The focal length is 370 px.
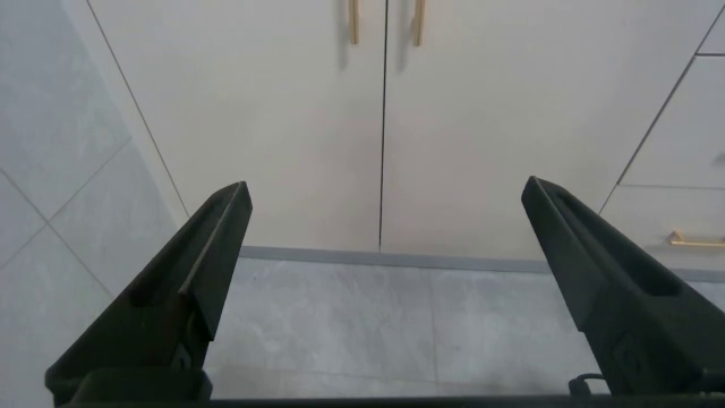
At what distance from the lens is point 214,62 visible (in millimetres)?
528

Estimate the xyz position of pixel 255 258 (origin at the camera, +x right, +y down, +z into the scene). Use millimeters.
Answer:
(-277, 134, 937)

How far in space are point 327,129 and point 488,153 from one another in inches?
10.77

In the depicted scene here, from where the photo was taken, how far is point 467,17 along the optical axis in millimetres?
472

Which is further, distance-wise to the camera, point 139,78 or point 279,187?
point 279,187

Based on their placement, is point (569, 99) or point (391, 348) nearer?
point (569, 99)

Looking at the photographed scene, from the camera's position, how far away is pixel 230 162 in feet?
2.151

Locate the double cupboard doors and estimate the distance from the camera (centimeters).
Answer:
[383, 125], 59.4 centimeters

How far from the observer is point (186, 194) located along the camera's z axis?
715mm

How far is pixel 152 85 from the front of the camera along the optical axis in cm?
55.5

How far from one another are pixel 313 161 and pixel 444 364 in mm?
504

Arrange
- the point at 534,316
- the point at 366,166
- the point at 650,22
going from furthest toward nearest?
1. the point at 534,316
2. the point at 366,166
3. the point at 650,22

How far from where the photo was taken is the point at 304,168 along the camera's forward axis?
661 mm

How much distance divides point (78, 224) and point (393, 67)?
50.3 centimetres

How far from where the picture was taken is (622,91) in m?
0.530

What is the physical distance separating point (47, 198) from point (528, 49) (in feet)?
2.183

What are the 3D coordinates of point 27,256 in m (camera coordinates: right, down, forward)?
(-0.412, 0.062, 0.439)

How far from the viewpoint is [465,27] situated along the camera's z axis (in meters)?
0.481
